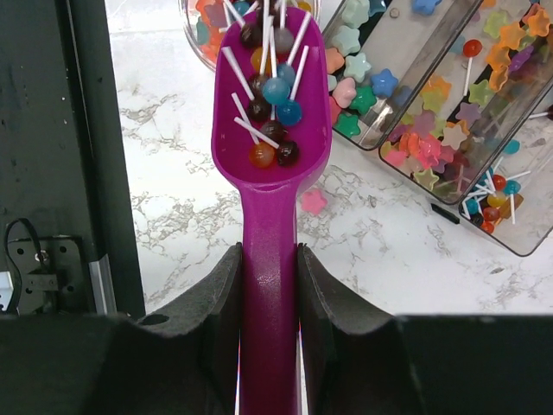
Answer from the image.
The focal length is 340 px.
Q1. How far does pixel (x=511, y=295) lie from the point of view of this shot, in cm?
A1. roughly 34.6cm

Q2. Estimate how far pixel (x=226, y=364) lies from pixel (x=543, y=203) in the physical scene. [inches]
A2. roughly 12.6in

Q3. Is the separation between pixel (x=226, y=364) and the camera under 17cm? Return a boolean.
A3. true

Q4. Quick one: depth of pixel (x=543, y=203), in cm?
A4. roughly 28.7cm

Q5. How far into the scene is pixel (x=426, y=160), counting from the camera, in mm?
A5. roughly 299mm

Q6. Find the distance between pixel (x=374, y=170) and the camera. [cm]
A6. roughly 31.5cm

